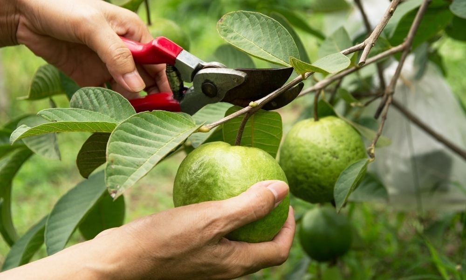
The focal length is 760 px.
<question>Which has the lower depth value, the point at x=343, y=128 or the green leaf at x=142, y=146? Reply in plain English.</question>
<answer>Pretty sure it's the green leaf at x=142, y=146.</answer>
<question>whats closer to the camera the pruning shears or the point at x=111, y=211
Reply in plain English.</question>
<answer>The pruning shears is closer.</answer>
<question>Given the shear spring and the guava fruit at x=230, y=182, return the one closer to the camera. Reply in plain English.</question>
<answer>It's the guava fruit.</answer>
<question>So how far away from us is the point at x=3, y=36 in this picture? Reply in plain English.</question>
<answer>Its depth is about 0.740 m.</answer>
